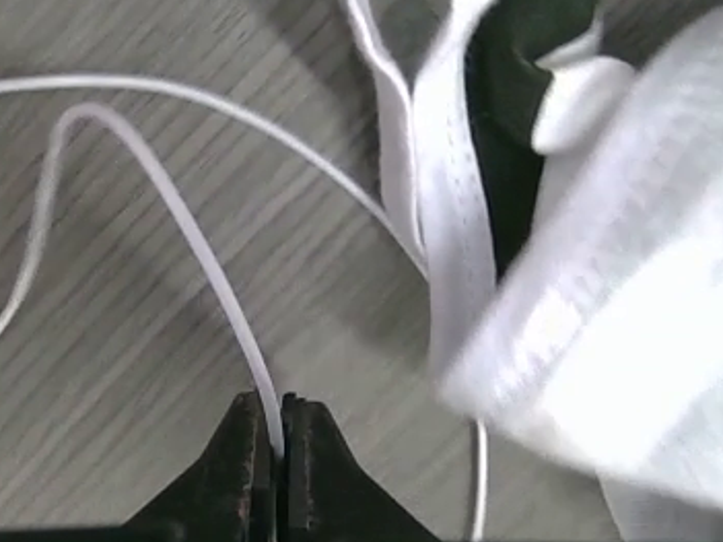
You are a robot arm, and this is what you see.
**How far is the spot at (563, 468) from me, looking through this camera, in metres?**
0.181

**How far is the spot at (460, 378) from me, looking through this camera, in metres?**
0.131

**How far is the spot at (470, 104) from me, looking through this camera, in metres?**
0.133

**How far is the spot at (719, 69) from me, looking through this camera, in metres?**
0.122

